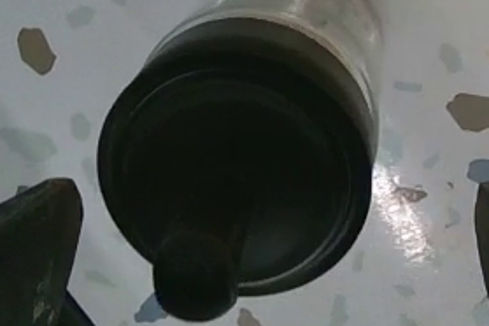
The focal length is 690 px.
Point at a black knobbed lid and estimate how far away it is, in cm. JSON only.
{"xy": [237, 149], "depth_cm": 14.1}
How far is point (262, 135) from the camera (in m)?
0.140
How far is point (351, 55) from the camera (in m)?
0.171
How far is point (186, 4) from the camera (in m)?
0.252
